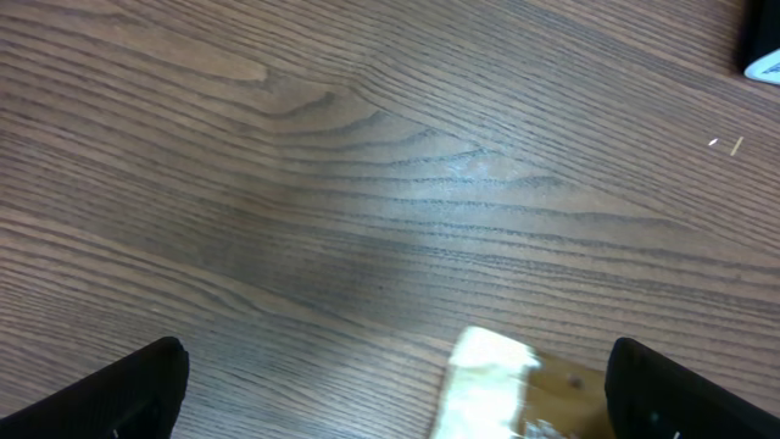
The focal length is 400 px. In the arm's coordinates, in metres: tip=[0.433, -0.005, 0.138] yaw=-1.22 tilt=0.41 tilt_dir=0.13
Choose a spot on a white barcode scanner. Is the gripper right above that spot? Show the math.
White barcode scanner: at (759, 56)
Spot straight below the gripper: (367, 262)
Offset right in the image ≈ 0.230 m
Offset up in the image ≈ 0.125 m
Image right, in the arm's axes = (cos(yaw), sin(yaw)) = (cos(-1.22), sin(-1.22)) = (0.344, -0.939)
Image up, in the arm's axes = (-sin(yaw), cos(yaw)) = (0.939, 0.344)
Move = offset right × image right + offset up × image up = 0.230 × (0.344, -0.939) + 0.125 × (0.939, 0.344) = (0.196, -0.173) m
New position = tip + move = (0.433, -0.005) + (0.196, -0.173) = (0.629, -0.178) m
Length of the move = √(0.196² + (-0.173)²) = 0.261 m
Lined up (within 0.02 m)? 0.261 ≥ 0.02, so no
